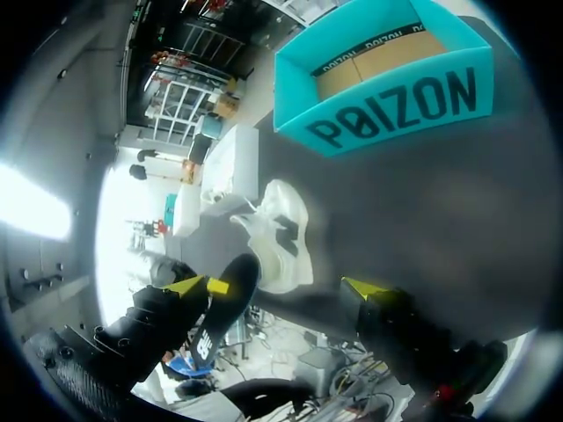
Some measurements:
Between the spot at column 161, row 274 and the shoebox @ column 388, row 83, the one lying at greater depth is the spot at column 161, row 274.
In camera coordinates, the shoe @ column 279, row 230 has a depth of 0.41 metres.
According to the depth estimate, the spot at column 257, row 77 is 2.58 metres from the camera.
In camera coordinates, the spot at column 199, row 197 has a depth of 1.24 metres.
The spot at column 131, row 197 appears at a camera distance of 3.43 metres.
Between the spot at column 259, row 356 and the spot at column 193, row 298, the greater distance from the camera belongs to the spot at column 259, row 356.
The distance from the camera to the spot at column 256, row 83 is 2.54 metres.
